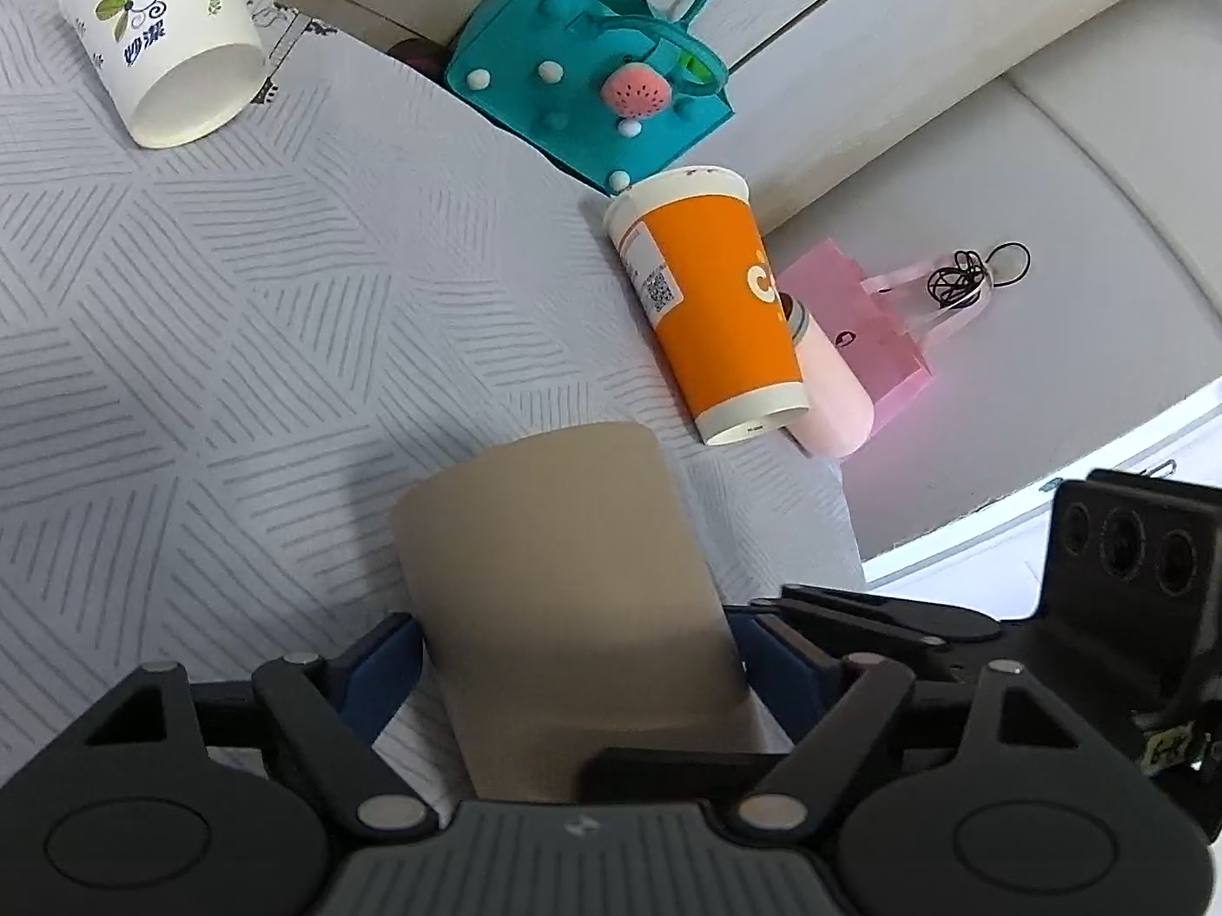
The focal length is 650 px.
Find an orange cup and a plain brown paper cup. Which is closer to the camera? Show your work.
Orange cup: at (711, 318), depth ≈ 29.7 cm
Plain brown paper cup: at (561, 570), depth ≈ 13.1 cm
Comparison: 13.1 < 29.7
Closer: plain brown paper cup
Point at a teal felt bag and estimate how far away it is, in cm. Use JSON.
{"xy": [597, 85], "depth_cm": 61.1}
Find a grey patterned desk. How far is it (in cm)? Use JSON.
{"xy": [135, 330], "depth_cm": 14.0}
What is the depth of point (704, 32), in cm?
72.9
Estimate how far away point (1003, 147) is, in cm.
80.6
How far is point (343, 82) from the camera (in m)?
0.240
